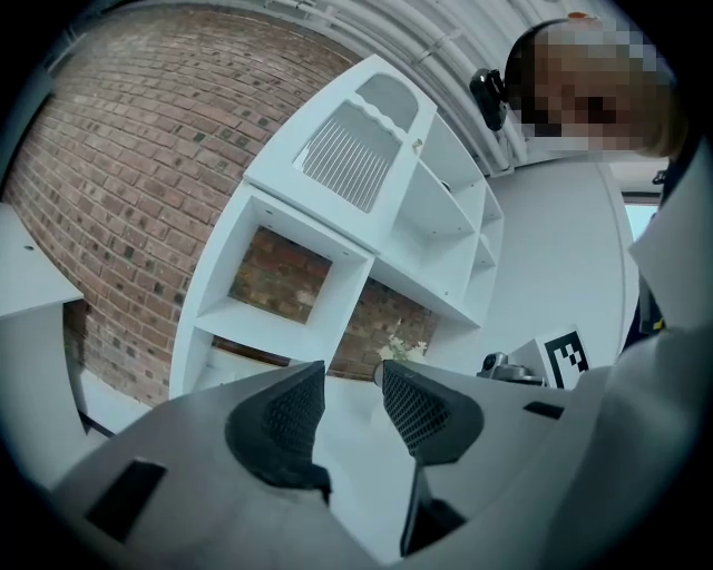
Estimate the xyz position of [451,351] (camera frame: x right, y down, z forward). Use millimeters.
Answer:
(494, 354, 764)

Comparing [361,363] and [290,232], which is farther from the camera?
[361,363]

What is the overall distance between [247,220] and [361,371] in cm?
78.5

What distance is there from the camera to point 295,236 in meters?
0.415

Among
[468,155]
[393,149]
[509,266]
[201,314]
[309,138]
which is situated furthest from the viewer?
[509,266]

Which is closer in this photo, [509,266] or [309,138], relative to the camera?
[309,138]

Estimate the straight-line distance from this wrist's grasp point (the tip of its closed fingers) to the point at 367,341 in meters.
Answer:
0.704

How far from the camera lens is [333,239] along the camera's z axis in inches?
12.57

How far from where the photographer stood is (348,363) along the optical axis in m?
0.738

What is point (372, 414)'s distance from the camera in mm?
549

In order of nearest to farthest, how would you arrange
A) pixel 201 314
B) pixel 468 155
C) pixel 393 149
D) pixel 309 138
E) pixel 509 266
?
1. pixel 201 314
2. pixel 309 138
3. pixel 393 149
4. pixel 468 155
5. pixel 509 266

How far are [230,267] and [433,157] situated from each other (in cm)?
89.6

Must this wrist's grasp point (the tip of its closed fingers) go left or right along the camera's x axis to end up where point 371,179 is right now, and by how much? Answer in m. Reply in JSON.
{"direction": "right", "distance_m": 0.027}

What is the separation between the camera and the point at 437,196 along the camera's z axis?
50.7 cm

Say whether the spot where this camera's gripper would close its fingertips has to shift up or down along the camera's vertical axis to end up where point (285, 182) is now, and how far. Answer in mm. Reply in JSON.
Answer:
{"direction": "up", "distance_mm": 228}

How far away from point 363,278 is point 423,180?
1.287 feet

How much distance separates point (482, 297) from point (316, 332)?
2.602ft

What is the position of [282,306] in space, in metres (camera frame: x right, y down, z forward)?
(-0.267, 0.087, 0.581)

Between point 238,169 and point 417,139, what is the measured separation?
584 mm

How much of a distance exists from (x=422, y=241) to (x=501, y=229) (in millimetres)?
501

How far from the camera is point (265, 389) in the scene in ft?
0.190

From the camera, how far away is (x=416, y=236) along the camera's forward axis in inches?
29.13

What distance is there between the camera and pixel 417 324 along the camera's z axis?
0.936m

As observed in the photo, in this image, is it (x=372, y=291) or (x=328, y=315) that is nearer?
(x=328, y=315)

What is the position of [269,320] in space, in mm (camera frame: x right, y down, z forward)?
(-234, 101, 419)

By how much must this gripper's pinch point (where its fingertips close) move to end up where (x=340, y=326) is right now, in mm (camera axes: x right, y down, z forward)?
(-40, 38, 230)

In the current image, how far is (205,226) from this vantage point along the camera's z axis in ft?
1.405
